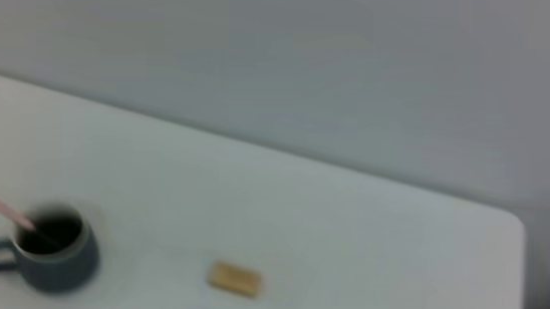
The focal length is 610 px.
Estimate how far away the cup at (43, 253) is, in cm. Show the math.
True span ≈ 8.7 cm
Endpoints: (25, 230), (71, 289)
Span in the image = √((71 - 25)² + (289 - 230)²) = 75 px
Distance = focal length × true span / span in the image = 610 × 8.7 / 75 = 70.8 cm
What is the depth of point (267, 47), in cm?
72.8
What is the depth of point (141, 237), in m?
0.78
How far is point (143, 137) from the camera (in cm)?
86.2
